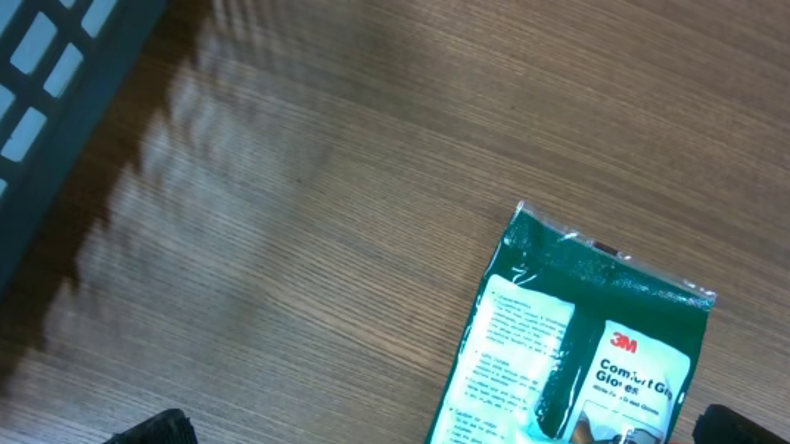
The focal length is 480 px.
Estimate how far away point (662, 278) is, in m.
0.291
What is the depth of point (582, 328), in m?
0.271
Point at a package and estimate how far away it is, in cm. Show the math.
Pixel: (574, 366)
Opposite edges: (454, 363), (668, 439)
Apparent size = sqrt((668 - 454)^2 + (439 - 363)^2) = 227 px
Physical size ≈ 12.8 cm
Distance from the camera = focal length * physical size / apparent size = 480 * 12.8 / 227 = 27.1 cm
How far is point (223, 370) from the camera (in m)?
0.265
